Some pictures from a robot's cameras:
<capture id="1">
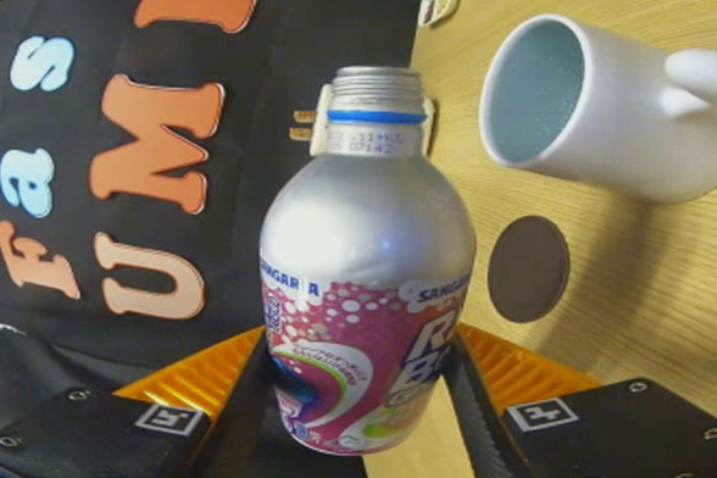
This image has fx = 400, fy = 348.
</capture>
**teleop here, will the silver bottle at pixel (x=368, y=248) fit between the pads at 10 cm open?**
Yes.

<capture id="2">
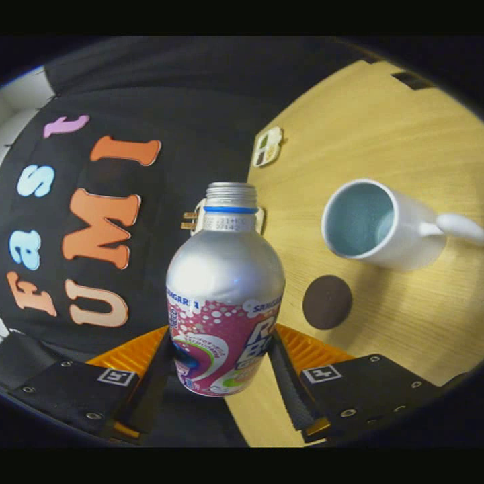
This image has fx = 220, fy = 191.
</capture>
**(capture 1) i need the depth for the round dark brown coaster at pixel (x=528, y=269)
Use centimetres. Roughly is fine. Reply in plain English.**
Judging by eye, the round dark brown coaster at pixel (x=528, y=269) is 26 cm from the camera.

